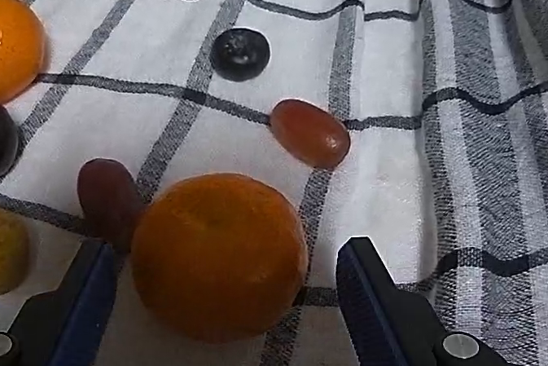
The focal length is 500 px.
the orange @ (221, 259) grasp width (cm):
4.4
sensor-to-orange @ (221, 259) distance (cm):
11.3
